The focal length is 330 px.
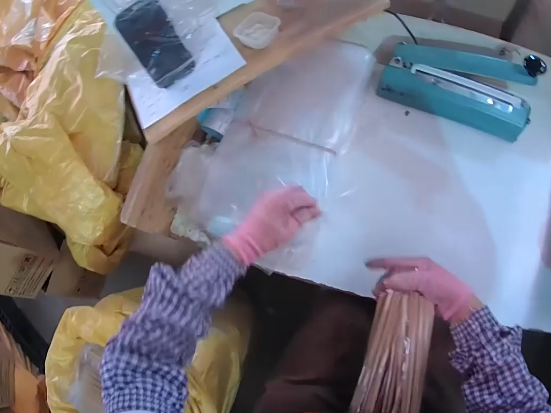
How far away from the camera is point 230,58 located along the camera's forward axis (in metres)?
0.531

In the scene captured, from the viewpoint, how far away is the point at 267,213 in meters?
0.422

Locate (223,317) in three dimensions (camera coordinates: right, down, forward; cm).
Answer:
(-19.1, 39.3, 112.2)

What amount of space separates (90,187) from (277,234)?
0.422 metres

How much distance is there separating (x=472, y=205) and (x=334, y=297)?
30.3 centimetres

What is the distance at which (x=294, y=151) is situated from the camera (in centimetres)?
57.0

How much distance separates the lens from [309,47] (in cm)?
54.0

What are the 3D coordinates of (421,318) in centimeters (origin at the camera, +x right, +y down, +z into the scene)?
(18.6, 14.9, 38.5)

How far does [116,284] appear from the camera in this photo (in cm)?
112.6

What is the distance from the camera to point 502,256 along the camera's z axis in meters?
0.502

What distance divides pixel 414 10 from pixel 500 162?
612mm

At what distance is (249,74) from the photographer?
0.526 m

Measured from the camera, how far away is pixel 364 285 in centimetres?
53.0

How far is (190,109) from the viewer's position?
20.78 inches

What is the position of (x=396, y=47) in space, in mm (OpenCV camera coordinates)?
(220, -293, 531)

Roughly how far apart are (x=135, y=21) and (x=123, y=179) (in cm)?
39.0

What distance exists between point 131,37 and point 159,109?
138 mm
